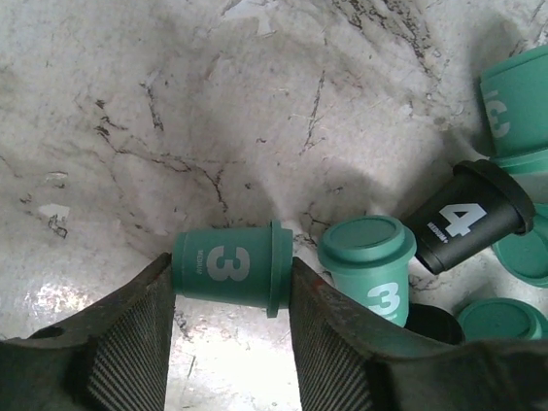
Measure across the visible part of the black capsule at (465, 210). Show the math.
True span ~ 2.9 cm
Edges: (451, 180), (483, 248)
Span in the image = sqrt((483 - 451)**2 + (248 - 180)**2) = 75 px
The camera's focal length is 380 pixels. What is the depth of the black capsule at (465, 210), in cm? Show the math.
Depth = focal length * true span / span in the image = 380 * 2.9 / 75 = 14.7 cm
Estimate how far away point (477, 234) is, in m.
0.141
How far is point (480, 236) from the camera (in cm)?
14.2
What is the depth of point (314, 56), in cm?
15.0
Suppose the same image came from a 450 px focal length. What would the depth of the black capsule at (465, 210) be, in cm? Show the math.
Depth = focal length * true span / span in the image = 450 * 2.9 / 75 = 17.4 cm
